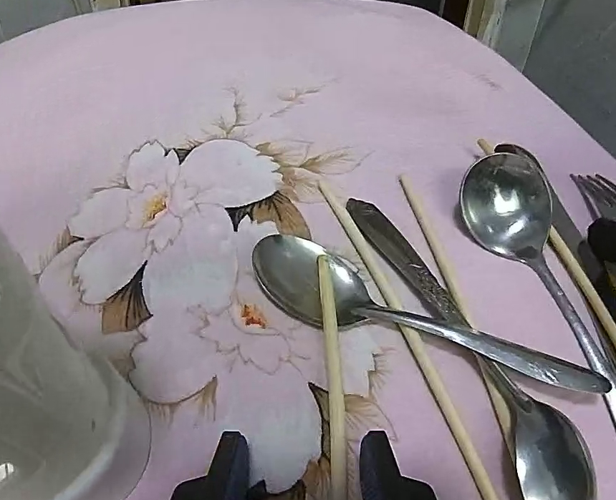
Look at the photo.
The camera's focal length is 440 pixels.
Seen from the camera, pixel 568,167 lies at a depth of 0.22 m.
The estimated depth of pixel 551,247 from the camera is 0.18 m.
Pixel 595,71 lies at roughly 0.67 m from the camera.
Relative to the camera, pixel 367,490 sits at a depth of 0.10 m.
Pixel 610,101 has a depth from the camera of 0.66 m.
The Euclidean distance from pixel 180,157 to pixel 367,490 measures 0.17 m.
